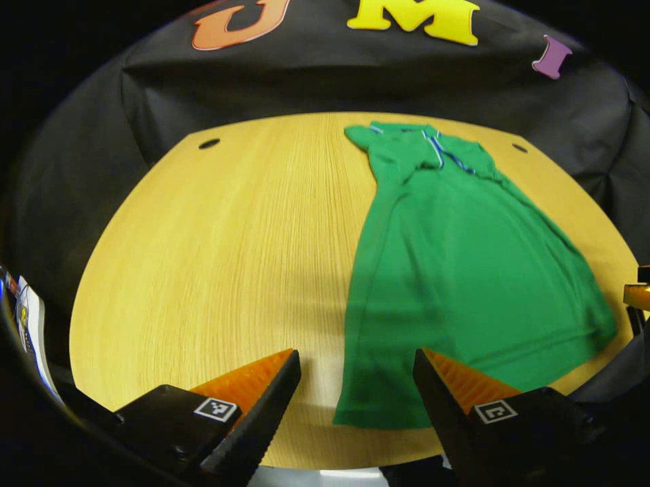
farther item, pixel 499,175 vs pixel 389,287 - pixel 499,175
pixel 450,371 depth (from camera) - 8.1 cm
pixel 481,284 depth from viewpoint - 16.3 cm
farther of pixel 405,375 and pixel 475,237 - pixel 475,237
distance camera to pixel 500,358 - 11.5 cm
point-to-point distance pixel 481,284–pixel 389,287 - 9.2 cm
